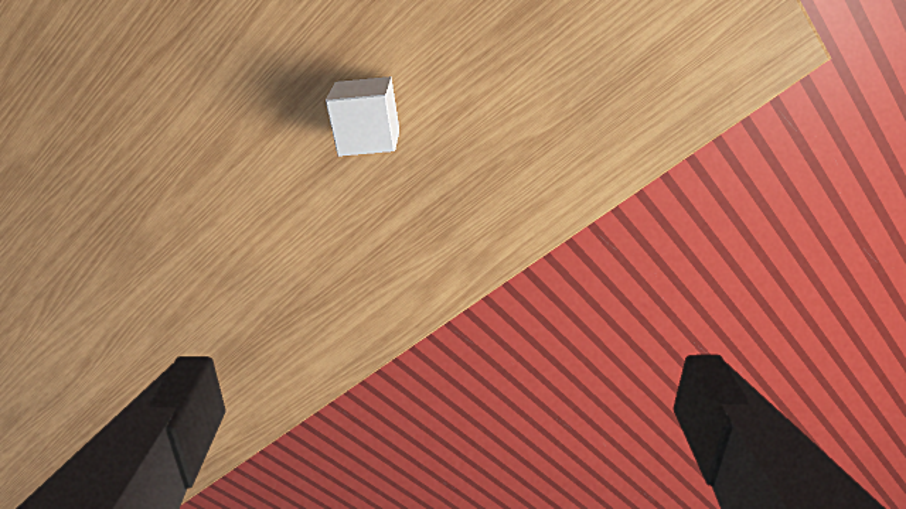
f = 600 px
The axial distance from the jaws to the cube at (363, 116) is 19.0 cm.
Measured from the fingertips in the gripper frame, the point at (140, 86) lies 16.3 cm left, 0.8 cm up and 22.1 cm forward.
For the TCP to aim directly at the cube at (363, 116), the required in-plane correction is 4.2 cm left and 0.2 cm up.
